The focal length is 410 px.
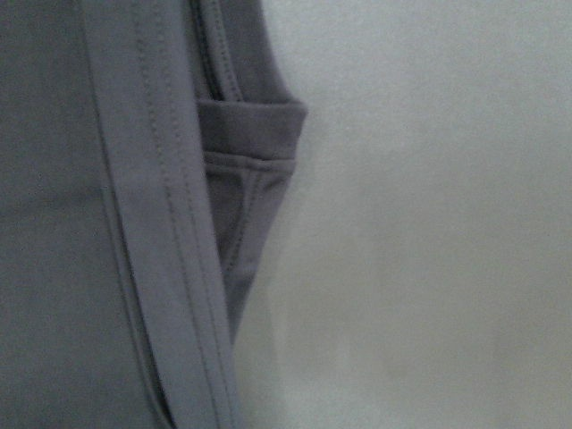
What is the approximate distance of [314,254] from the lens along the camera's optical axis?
151 millimetres

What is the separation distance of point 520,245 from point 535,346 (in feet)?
0.142

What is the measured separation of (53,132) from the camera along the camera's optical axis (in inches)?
5.23

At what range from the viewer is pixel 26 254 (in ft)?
0.443

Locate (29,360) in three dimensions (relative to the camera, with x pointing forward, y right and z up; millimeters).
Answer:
(138, -86, -50)

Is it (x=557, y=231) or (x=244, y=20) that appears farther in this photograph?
(x=557, y=231)

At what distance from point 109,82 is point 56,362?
95 mm

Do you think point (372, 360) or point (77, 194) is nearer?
point (77, 194)

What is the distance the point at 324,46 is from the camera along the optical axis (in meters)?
0.145

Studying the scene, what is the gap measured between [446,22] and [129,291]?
0.148 metres

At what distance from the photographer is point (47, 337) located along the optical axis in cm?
13.8

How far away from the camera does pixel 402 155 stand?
0.501 feet

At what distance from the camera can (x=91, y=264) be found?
0.138 m

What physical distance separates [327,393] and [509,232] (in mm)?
95

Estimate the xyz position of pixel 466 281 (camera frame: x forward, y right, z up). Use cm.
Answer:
(16.1, 7.0, -2.7)

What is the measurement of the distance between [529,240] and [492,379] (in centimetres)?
5.8

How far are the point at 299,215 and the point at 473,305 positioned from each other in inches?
3.09

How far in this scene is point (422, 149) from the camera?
154 millimetres

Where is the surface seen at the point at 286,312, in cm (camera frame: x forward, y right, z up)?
(15.2, 0.0, -3.6)

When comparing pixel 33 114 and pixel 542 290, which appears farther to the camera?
pixel 542 290

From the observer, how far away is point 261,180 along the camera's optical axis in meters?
0.143
